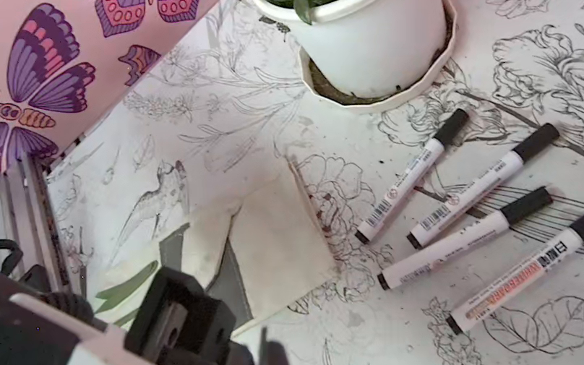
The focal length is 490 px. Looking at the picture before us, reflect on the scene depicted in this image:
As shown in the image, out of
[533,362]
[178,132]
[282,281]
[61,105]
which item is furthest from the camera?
[61,105]

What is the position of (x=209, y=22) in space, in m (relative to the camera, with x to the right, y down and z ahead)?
(-0.119, -0.214, 0.666)

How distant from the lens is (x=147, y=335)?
0.179m

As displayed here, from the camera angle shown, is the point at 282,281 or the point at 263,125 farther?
the point at 263,125

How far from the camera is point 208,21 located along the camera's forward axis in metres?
0.671

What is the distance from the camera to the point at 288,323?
436 mm

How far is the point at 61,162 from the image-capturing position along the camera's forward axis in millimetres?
699

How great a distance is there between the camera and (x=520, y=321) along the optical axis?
36.3 centimetres

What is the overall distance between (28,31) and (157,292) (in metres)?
0.595

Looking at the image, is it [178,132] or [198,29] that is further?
[198,29]

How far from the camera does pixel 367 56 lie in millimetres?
423

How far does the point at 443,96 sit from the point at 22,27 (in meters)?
0.549

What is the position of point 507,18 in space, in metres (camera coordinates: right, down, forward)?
(0.200, -0.146, 0.458)

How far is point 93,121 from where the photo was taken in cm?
76.4

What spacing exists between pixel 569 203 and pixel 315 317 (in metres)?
0.208

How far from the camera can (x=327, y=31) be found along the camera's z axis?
1.288 feet

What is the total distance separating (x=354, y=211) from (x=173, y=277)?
11.16 inches

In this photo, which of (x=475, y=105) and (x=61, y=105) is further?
(x=61, y=105)

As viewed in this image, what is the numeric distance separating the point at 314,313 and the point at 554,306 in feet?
0.568

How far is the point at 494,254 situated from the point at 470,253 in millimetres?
16

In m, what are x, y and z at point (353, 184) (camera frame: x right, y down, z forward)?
(0.054, -0.001, 0.460)

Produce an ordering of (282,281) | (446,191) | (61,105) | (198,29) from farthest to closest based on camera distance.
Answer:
(61,105) > (198,29) > (282,281) > (446,191)

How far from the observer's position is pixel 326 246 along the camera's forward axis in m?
0.441
